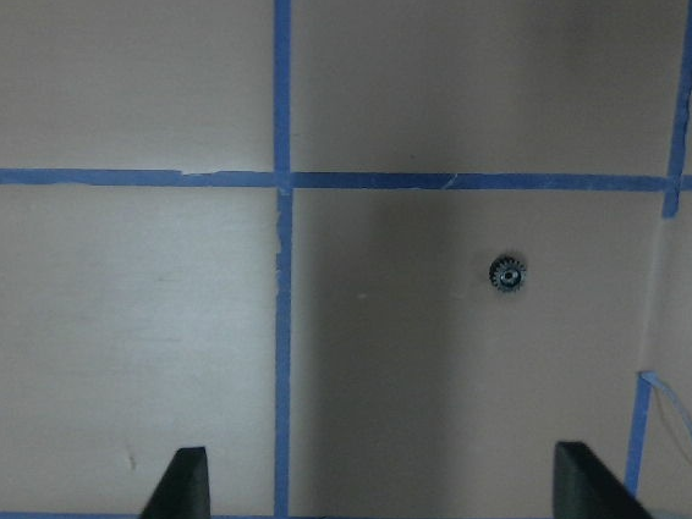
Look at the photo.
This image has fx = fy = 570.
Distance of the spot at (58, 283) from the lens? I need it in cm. 36.3
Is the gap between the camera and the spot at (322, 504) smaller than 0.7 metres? yes
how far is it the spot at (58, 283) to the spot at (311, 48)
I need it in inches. 8.7
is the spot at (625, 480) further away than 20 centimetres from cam yes
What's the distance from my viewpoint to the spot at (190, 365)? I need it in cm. 37.7
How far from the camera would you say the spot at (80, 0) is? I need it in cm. 32.7
